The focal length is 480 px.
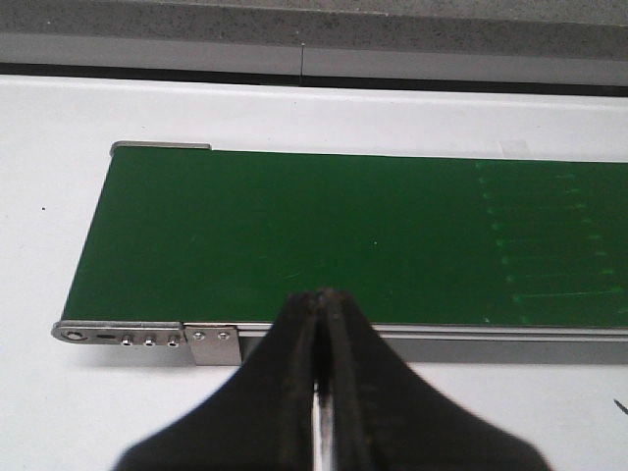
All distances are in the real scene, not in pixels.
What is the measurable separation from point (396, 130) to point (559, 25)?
18.5cm

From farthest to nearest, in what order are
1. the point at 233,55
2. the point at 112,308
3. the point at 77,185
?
the point at 233,55, the point at 77,185, the point at 112,308

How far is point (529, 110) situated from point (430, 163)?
21.9 centimetres

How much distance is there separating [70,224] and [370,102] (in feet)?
1.07

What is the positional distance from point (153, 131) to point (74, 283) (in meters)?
0.21

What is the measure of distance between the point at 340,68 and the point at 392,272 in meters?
0.28

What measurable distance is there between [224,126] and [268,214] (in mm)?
181

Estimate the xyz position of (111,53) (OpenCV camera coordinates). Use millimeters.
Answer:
(-216, -170, 516)

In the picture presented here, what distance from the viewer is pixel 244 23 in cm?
47.6

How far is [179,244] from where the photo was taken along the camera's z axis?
0.34 m

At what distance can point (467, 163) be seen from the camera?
0.40 m

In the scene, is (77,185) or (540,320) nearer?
(540,320)

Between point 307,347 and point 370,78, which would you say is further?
point 370,78

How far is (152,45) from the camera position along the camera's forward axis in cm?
50.5

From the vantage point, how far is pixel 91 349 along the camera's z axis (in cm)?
36.0

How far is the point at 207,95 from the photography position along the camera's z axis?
1.731 ft

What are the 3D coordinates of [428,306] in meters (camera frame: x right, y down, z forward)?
(0.075, 0.062, 0.321)

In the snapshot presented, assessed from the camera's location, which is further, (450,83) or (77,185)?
(450,83)

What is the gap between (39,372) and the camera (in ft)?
1.14

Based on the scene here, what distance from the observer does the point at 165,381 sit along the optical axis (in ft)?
1.15

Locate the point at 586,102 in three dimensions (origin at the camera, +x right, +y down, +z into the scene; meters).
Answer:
(0.311, -0.128, 0.557)

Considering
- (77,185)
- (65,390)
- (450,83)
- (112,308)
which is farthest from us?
(450,83)

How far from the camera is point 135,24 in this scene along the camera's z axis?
0.48 metres
